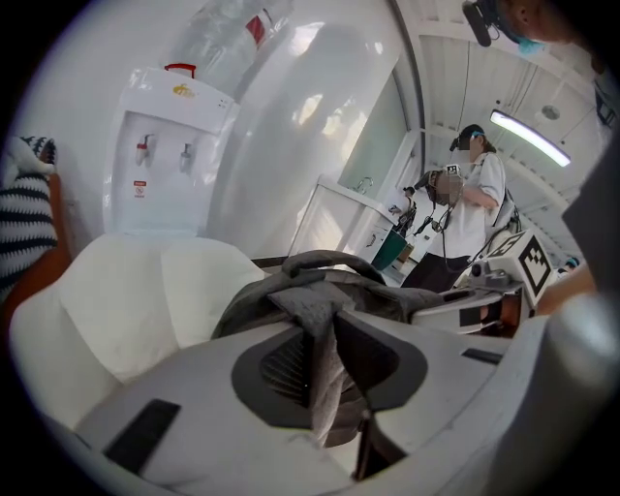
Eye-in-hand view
The additional distance from the camera to the point at (337, 156), beyond the point at (231, 243), is 243mm.
Between the point at (350, 214) and the point at (379, 127), the one that lies farther from the camera is the point at (379, 127).
Taking the point at (279, 263) as the reference, the point at (417, 121) is farther away by 587mm.
The point at (185, 192) appears at a camera distance of 290mm.
